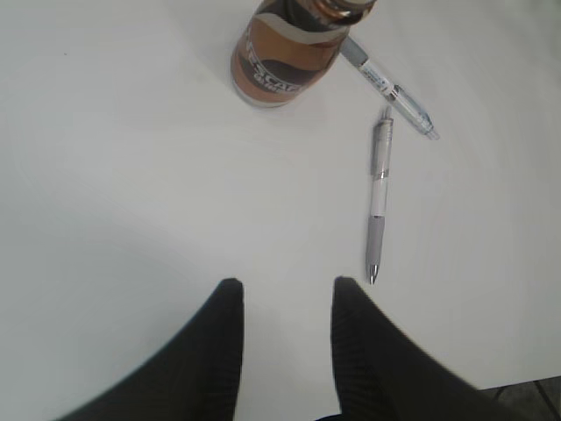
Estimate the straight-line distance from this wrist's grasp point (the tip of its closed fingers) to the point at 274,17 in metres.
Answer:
0.176

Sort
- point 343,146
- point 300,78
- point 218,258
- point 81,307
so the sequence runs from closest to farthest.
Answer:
1. point 300,78
2. point 81,307
3. point 218,258
4. point 343,146

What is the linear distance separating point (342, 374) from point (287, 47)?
187 mm

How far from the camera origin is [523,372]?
1.337ft

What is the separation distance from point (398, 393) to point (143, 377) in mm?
42

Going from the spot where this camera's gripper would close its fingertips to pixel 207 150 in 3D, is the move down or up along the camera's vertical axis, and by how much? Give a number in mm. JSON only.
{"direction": "up", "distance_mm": 66}

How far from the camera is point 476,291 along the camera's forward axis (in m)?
0.396

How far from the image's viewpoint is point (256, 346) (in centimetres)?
32.5

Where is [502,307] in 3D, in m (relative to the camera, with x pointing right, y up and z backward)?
(0.206, -0.103, -0.404)

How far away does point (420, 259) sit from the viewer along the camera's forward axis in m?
0.378

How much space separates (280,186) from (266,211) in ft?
0.078

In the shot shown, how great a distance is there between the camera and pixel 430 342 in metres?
0.377

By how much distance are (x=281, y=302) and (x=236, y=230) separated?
0.067 metres

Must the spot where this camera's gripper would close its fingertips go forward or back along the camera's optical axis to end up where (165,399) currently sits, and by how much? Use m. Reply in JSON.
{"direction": "back", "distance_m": 0.055}

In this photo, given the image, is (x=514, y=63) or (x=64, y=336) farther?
(x=514, y=63)

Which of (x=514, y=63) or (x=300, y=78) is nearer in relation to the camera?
(x=300, y=78)

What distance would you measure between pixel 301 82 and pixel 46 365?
243 mm

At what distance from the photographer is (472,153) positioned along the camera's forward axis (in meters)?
0.403

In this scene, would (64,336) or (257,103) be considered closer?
(64,336)

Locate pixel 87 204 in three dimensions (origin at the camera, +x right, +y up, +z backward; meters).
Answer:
(-0.130, -0.006, -0.293)

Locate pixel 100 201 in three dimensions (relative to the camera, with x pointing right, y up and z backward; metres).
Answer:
(-0.123, -0.003, -0.295)

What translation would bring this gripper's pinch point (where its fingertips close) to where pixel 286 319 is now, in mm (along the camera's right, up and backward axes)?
(2, -64, -214)

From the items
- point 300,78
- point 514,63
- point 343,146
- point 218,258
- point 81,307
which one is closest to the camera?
point 300,78

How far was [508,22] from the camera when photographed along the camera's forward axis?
427 millimetres

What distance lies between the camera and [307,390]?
33.7 centimetres

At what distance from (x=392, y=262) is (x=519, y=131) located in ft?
0.624

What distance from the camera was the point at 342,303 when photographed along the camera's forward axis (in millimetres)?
102
